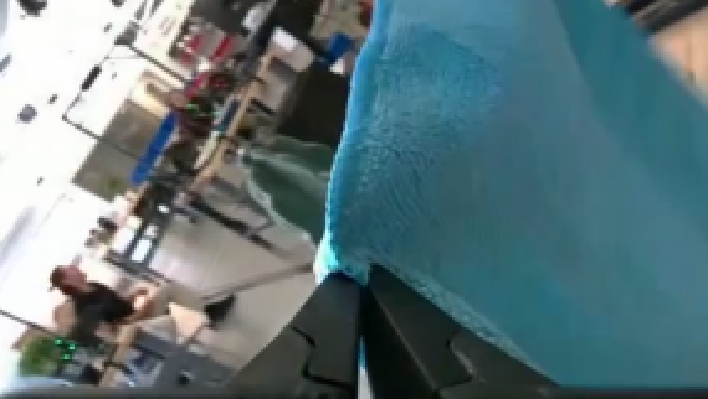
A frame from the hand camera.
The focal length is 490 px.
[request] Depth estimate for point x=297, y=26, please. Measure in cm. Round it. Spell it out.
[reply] Four hundred thirty-two centimetres
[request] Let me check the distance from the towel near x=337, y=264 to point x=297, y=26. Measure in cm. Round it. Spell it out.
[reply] Four hundred fifty-one centimetres
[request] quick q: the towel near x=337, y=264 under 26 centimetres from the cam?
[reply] Yes
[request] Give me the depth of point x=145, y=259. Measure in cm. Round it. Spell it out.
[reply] Four hundred four centimetres
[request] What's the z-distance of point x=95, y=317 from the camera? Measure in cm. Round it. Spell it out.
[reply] Three hundred fifteen centimetres
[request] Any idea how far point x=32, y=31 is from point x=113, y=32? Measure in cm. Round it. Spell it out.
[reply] Sixty-two centimetres
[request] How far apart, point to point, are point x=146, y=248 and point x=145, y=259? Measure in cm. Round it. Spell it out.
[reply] Nine centimetres
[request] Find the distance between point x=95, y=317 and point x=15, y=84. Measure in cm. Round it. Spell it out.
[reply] Two hundred two centimetres
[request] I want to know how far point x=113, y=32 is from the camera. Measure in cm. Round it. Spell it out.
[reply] Four hundred thirteen centimetres
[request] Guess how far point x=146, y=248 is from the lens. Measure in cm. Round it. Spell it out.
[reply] Four hundred six centimetres
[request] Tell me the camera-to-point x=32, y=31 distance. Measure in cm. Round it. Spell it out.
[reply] Three hundred seventy-seven centimetres
